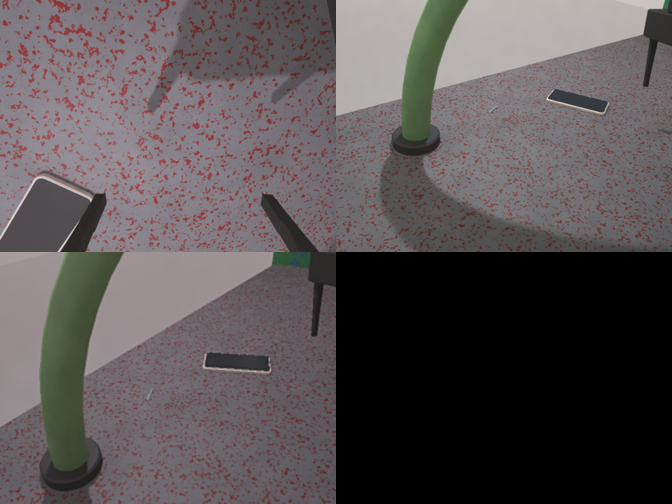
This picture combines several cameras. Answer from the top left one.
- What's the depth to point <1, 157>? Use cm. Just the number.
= 21.5
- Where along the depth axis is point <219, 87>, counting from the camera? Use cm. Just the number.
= 21.8
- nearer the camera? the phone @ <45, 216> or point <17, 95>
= point <17, 95>
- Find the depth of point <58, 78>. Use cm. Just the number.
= 19.6
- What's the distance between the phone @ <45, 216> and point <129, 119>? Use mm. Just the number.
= 151
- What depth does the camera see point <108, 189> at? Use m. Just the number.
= 0.242
